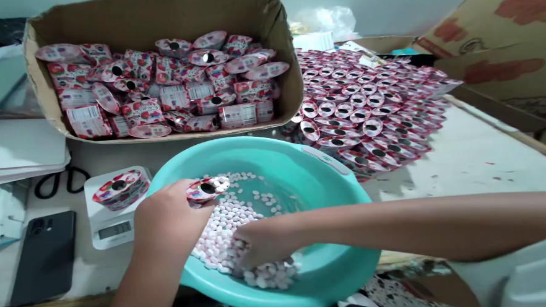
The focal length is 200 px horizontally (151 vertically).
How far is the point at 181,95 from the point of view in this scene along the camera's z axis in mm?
430

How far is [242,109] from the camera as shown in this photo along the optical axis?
1.481ft

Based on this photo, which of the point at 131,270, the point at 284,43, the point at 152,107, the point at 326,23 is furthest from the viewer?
the point at 326,23

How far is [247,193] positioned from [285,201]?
0.239ft

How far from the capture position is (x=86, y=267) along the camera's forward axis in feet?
0.725

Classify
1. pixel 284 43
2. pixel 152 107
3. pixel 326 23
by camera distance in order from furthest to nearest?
pixel 326 23 > pixel 284 43 > pixel 152 107

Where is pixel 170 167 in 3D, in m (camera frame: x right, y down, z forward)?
(-0.160, 0.031, 0.284)

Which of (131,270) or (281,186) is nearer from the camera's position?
(131,270)

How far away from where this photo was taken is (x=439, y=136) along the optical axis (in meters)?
0.688

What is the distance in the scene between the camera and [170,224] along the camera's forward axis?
0.180m

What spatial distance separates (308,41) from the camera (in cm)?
93.6

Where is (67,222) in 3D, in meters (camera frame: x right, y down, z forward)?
(-0.359, 0.167, 0.244)

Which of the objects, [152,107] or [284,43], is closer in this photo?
[152,107]

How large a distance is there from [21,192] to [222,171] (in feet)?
1.400

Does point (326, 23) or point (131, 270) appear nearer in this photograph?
point (131, 270)

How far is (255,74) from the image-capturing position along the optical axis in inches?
17.40

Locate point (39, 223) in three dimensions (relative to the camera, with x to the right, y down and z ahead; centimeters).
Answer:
(-41.3, 17.2, 22.8)

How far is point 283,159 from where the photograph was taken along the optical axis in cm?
38.5

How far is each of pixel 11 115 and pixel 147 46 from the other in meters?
0.384

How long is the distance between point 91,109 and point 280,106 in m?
0.440

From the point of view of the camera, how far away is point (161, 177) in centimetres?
26.9

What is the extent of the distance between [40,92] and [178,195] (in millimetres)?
382

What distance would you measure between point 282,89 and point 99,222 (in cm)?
53.9
